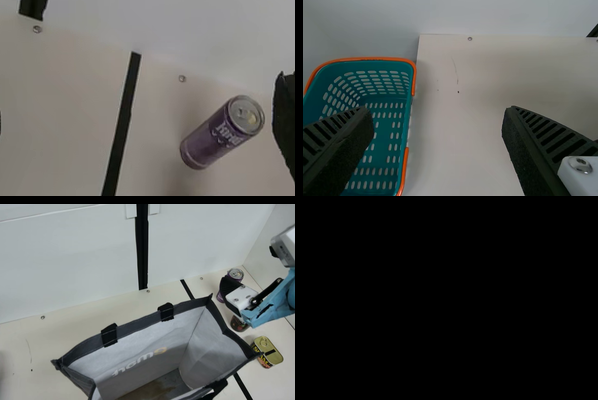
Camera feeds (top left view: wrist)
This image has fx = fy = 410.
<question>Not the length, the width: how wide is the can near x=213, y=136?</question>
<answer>Probably around 5.2 cm.</answer>
